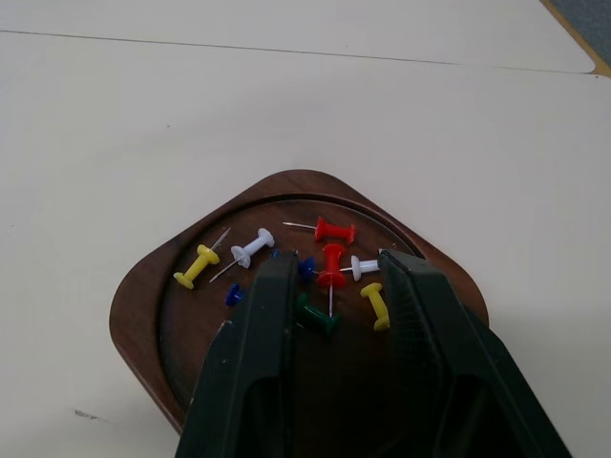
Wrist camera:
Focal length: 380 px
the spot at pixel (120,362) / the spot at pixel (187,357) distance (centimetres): 2.7
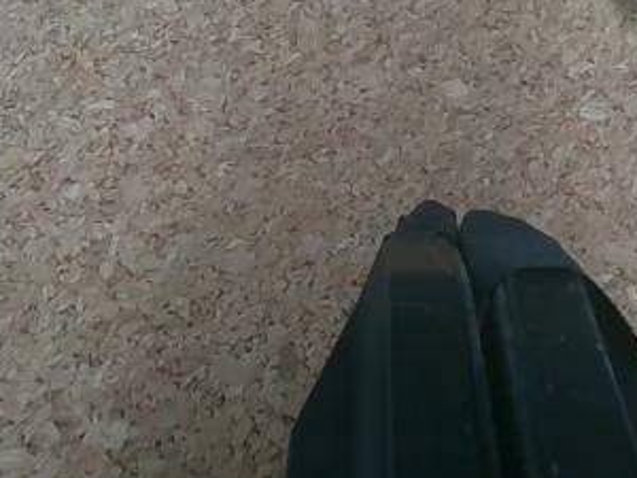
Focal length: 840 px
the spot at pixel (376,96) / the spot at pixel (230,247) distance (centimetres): 2.9
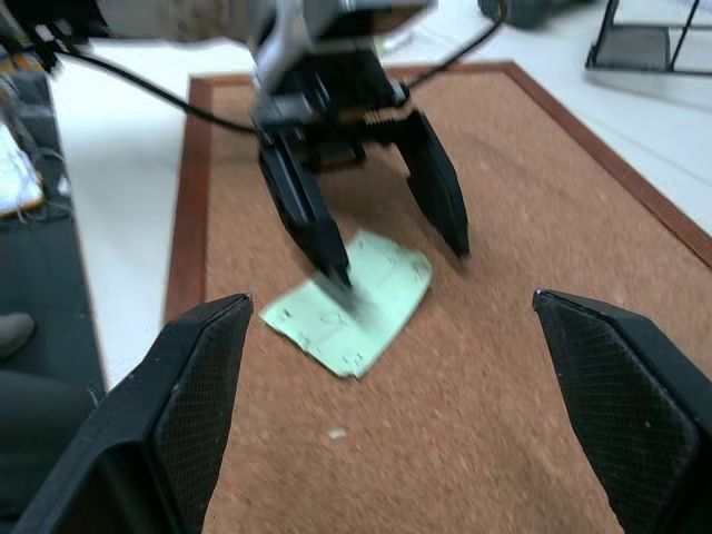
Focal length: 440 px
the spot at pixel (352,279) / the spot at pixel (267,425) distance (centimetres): 8.0
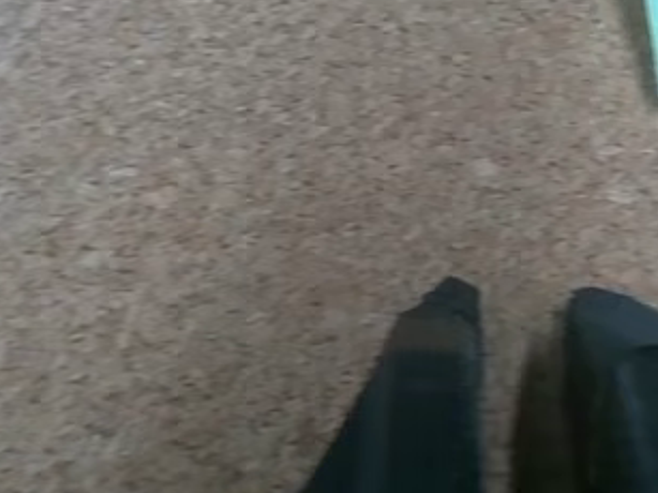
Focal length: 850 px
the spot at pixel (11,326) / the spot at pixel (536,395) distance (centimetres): 6.5
